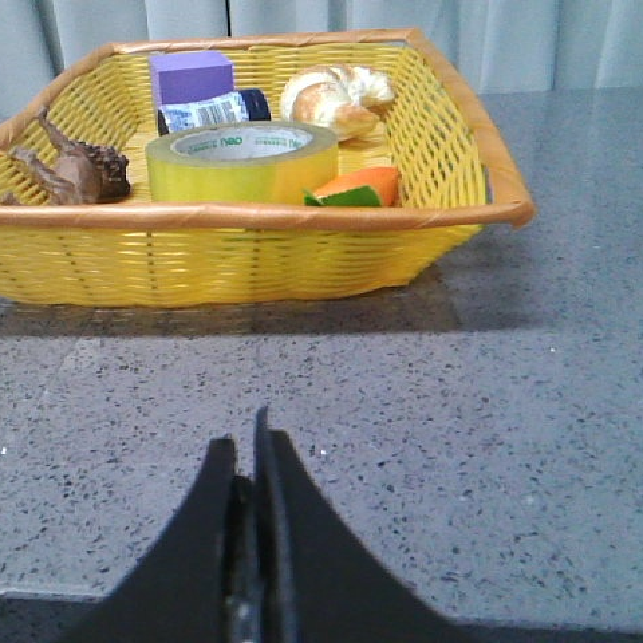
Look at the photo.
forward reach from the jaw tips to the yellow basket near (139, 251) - 18.5 centimeters
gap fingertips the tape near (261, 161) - 24.7 centimeters
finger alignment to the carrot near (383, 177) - Right: 8.2 centimeters, then up: 0.4 centimeters
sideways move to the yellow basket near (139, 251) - Left: 4.8 centimeters
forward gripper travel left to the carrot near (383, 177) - 30.0 centimeters
